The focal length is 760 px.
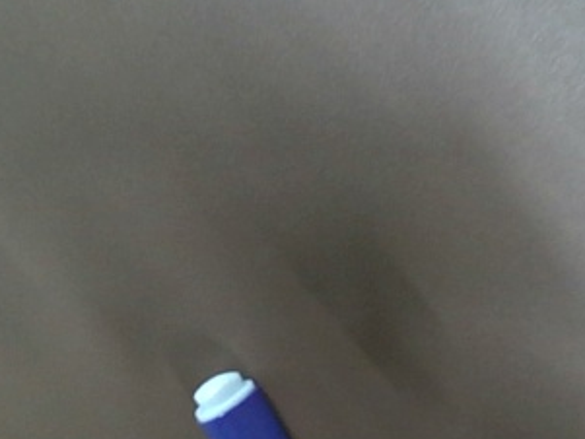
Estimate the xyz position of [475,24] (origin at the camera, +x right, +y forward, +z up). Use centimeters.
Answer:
(3.7, 15.2, 4.0)

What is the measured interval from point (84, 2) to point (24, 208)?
0.049 meters

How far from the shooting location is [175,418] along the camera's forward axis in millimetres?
183

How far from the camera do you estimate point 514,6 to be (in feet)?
0.490

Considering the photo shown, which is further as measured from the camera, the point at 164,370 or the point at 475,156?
the point at 164,370

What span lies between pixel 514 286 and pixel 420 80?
4.9 cm

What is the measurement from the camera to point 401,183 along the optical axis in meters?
0.161

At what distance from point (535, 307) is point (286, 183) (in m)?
0.061

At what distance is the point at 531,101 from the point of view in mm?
152

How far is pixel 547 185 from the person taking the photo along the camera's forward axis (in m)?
0.154

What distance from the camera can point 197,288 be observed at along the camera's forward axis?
17.6cm

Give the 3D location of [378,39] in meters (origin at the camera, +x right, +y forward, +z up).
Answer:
(0.018, 0.157, 0.037)

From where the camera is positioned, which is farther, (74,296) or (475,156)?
(74,296)

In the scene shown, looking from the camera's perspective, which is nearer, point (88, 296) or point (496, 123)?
point (496, 123)

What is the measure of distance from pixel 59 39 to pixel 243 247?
0.196ft

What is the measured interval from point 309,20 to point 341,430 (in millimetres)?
93

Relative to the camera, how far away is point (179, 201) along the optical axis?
6.80 inches

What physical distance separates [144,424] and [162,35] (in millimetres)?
91

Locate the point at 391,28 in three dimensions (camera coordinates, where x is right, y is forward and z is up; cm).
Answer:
(2.1, 15.5, 3.9)

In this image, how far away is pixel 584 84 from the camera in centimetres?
14.9

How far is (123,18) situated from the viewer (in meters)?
0.168
